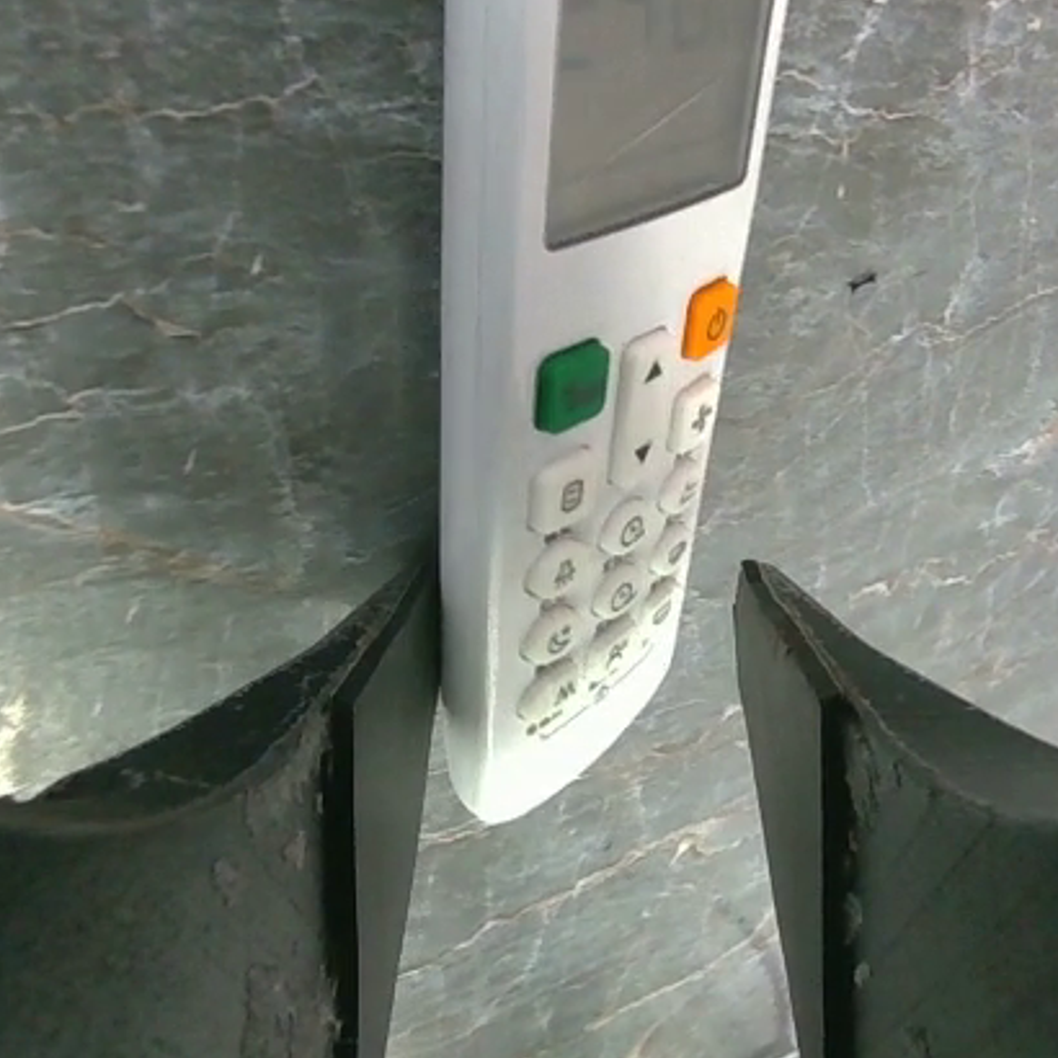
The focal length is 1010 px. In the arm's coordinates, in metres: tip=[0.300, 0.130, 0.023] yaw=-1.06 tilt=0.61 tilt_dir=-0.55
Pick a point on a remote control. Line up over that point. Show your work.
Remote control: pixel (618, 228)
Spot straight below the gripper: (584, 584)
Offset right in the image ≈ -0.001 m
Offset up in the image ≈ 0.058 m
Image right, in the arm's axes = (cos(yaw), sin(yaw)) = (cos(-1.06), sin(-1.06)) = (0.489, -0.872)
Image up, in the arm's axes = (-sin(yaw), cos(yaw)) = (0.872, 0.489)
Move = offset right × image right + offset up × image up = -0.001 × (0.489, -0.872) + 0.058 × (0.872, 0.489) = (0.050, 0.029) m
Target = tip + move = (0.300, 0.130) + (0.050, 0.029) = (0.350, 0.159) m
Length of the move = √(0.050² + 0.029²) = 0.058 m
Lined up before moving (within 0.02 m)? 0.058 ≥ 0.02, so no
